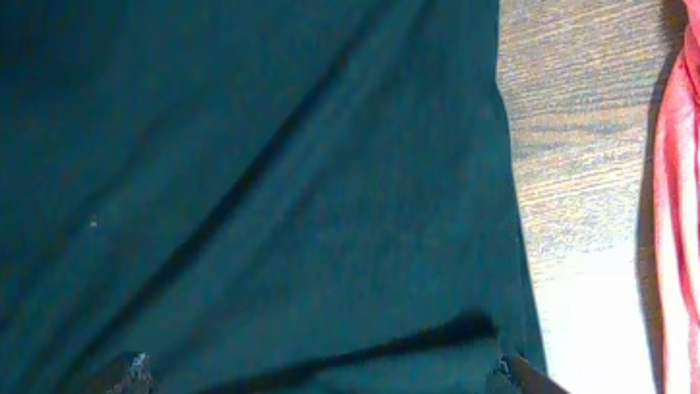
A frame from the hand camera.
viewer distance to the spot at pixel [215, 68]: 41.1cm
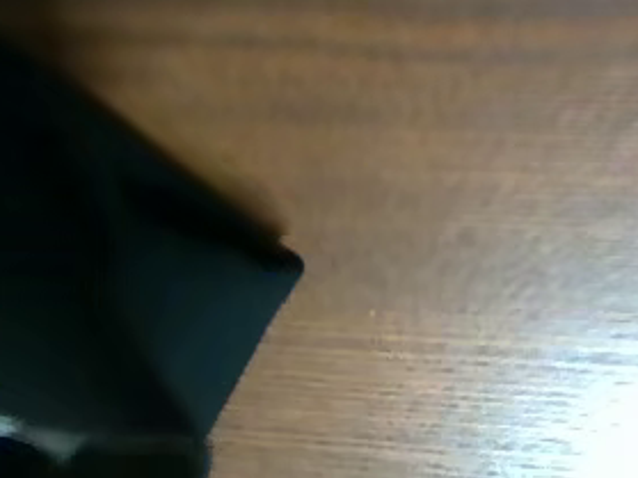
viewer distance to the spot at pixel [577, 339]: 19.7cm
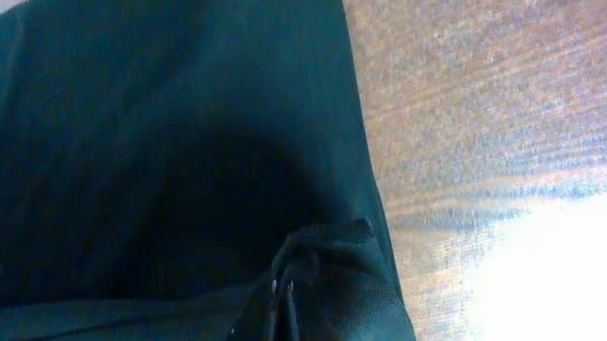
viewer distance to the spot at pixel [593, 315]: 17.6cm
